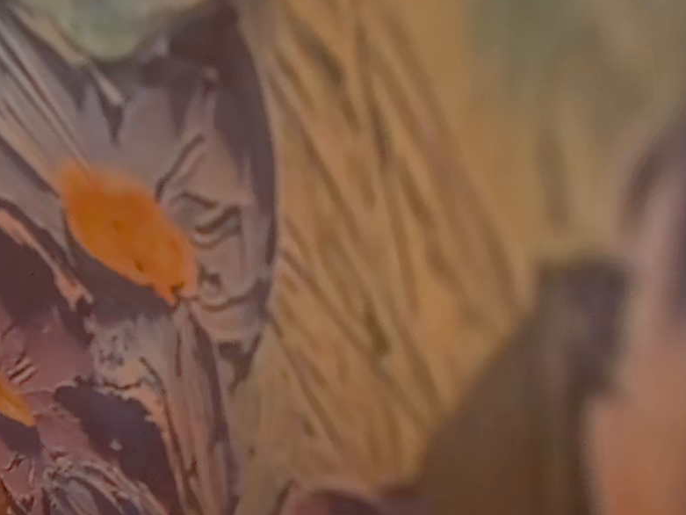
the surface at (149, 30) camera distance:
0.067 m
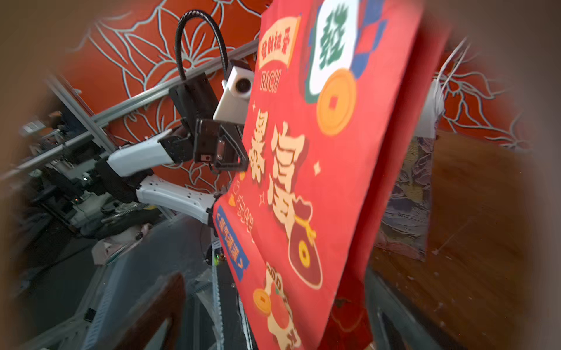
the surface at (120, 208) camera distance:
0.943 m
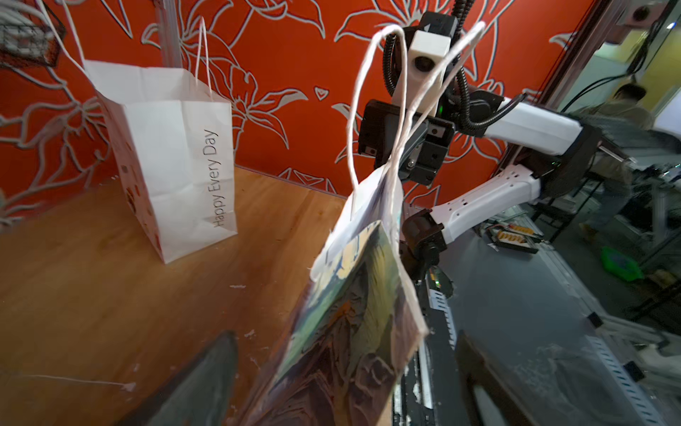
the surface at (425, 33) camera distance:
0.225 m
